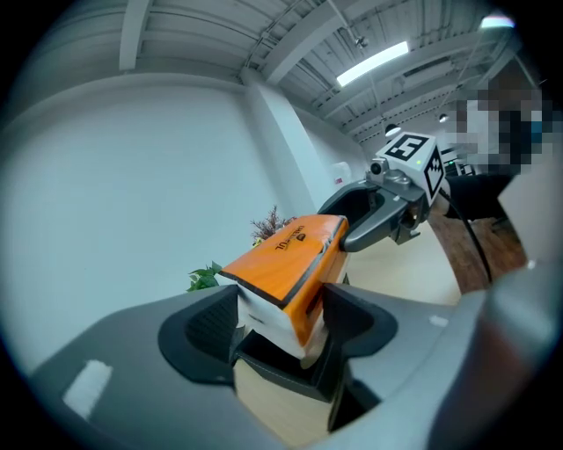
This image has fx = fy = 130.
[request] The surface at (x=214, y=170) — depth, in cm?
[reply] The camera is 90.0 cm from the surface at (x=214, y=170).
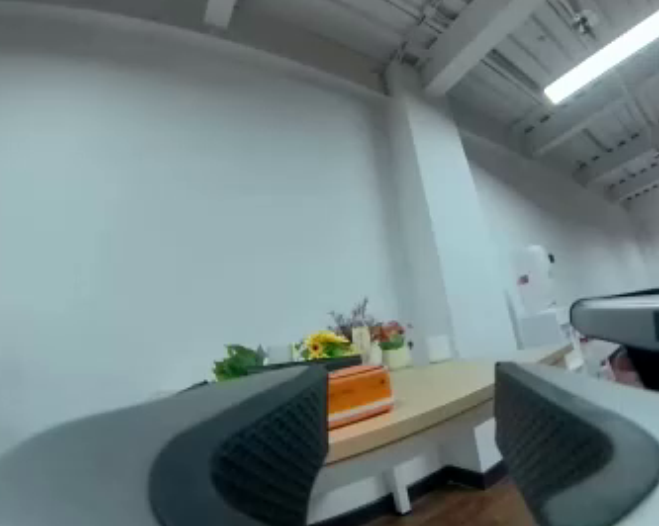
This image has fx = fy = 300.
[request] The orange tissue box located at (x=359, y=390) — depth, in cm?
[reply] The camera is 43.3 cm from the orange tissue box located at (x=359, y=390).
